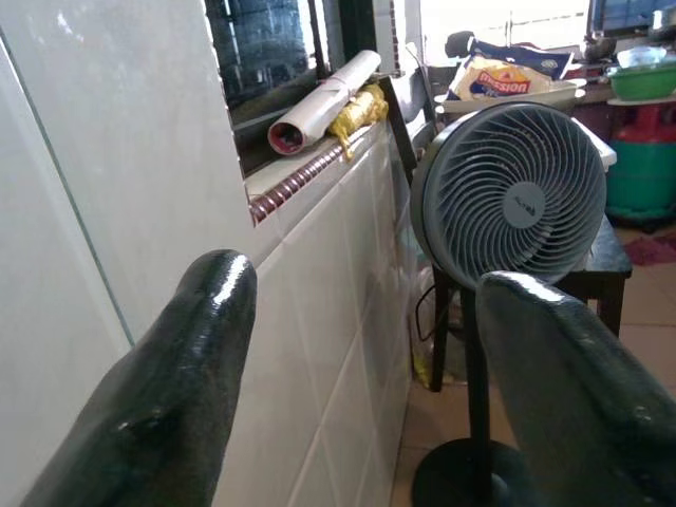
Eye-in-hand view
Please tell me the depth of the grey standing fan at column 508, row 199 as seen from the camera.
About 53.6 cm

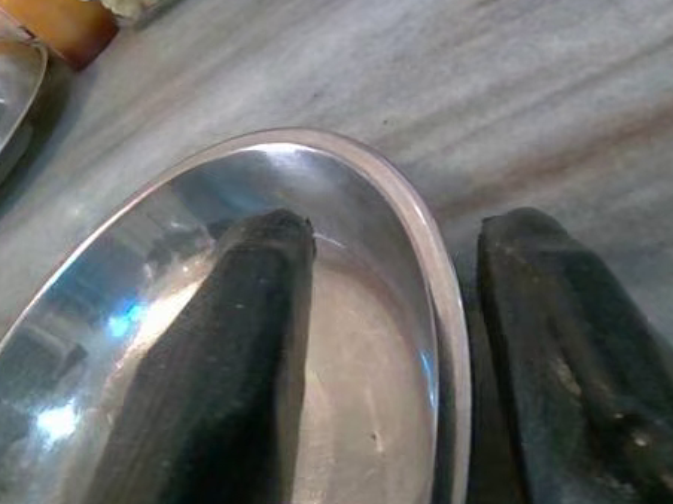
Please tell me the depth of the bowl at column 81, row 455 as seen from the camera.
About 18.4 cm

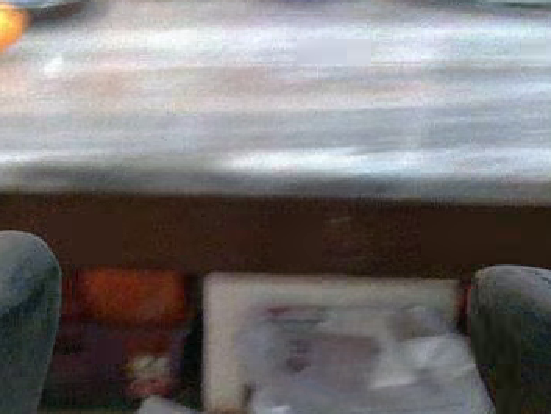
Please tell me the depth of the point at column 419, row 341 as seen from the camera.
About 86.7 cm

